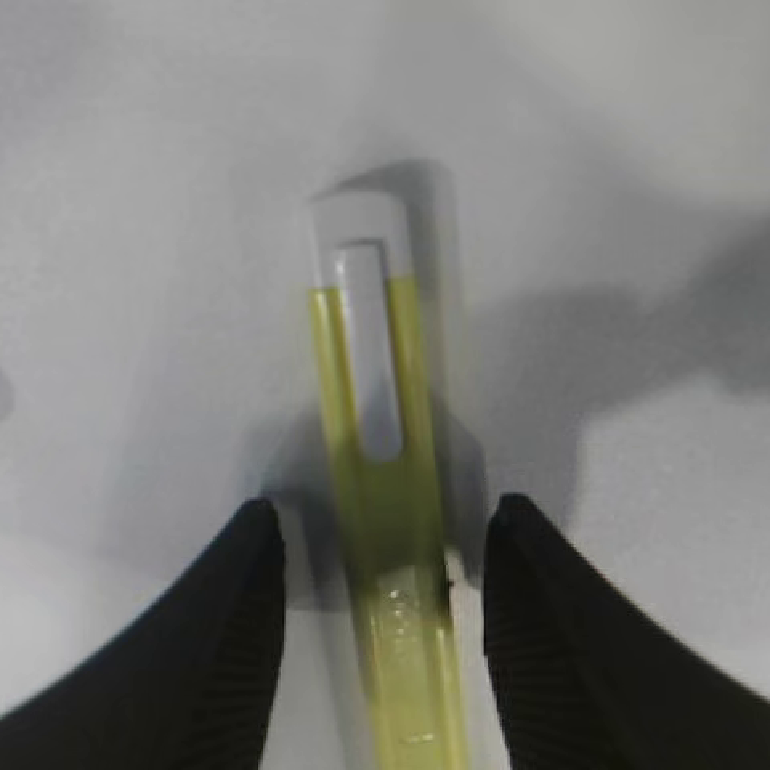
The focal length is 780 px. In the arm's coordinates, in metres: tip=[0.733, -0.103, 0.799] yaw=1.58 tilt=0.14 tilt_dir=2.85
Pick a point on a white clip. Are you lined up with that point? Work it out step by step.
White clip: at (382, 369)
Spot straight below the gripper: (380, 518)
Offset right in the image ≈ 0.000 m
Offset up in the image ≈ 0.026 m
Image right, in the arm's axes = (cos(yaw), sin(yaw)) = (cos(1.58), sin(1.58)) = (-0.009, 1.000)
Image up, in the arm's axes = (-sin(yaw), cos(yaw)) = (-1.000, -0.009)
Move = offset right × image right + offset up × image up = 0.000 × (-0.009, 1.000) + 0.026 × (-1.000, -0.009) = (-0.026, 0.000) m
Target = tip + move = (0.733, -0.103) + (-0.026, 0.000) = (0.707, -0.103) m
Length of the move = √((-0.026)² + 0.000²) = 0.026 m
Lined up (within 0.02 m)? 0.026 ≥ 0.02, so no
